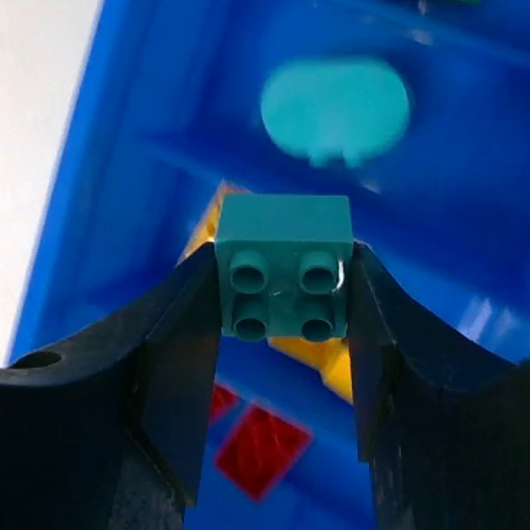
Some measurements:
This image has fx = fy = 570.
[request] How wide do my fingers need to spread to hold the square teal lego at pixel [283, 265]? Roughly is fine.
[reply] I'd put it at 3 centimetres.
